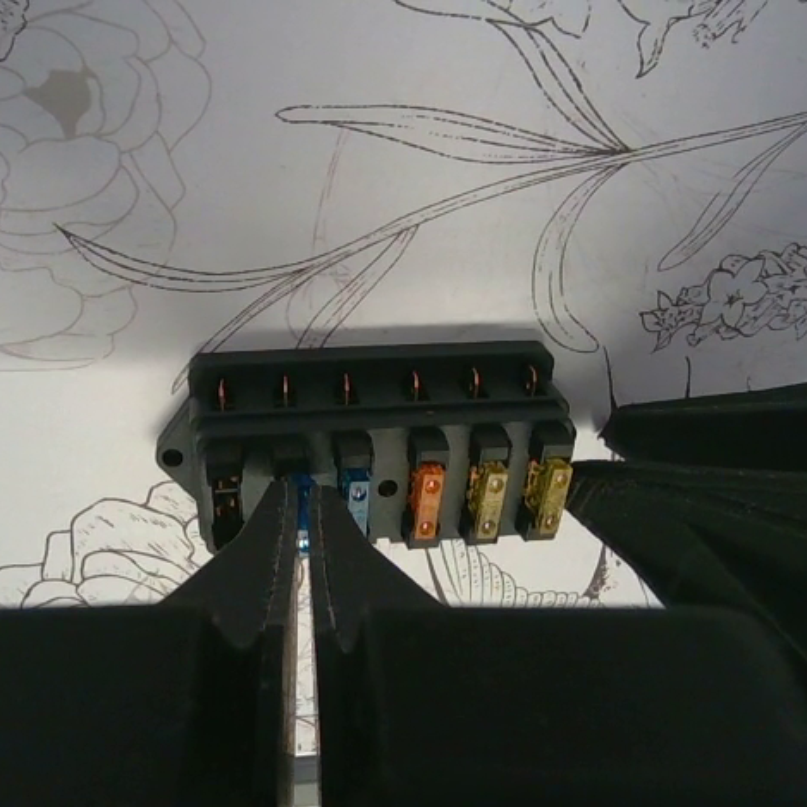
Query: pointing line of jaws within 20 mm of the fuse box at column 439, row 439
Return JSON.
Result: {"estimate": false}
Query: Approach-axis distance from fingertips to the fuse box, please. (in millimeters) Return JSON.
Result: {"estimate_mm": 15}
